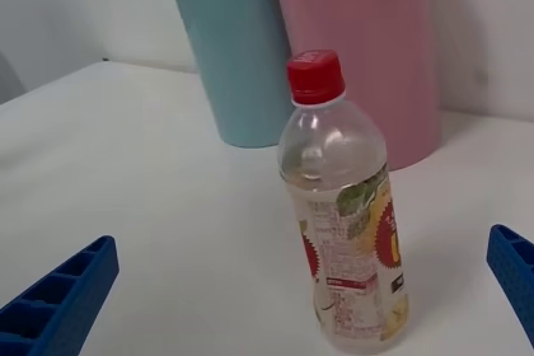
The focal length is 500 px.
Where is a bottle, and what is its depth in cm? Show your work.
Position in the image: (341, 210)
Opposite edges: (294, 210), (391, 194)
Size in pixels = √((391 - 294)² + (210 - 194)²) = 98 px
True size ≈ 6.1 cm
Depth = focal length × true size / size in pixels = 500 × 6.1 / 98 = 31.1 cm
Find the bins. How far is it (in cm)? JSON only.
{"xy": [343, 37], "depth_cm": 47.6}
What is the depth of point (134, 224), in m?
0.539
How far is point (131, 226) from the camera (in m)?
0.538
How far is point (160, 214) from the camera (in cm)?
54.7
